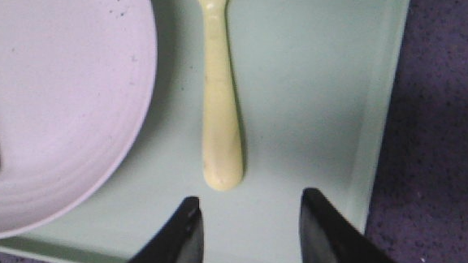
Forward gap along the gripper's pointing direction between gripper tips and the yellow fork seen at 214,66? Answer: 4.6 inches
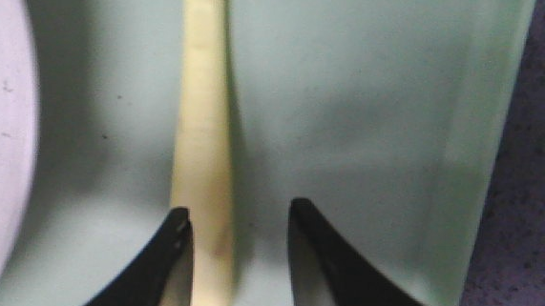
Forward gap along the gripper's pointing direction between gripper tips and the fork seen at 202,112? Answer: 1.1 inches
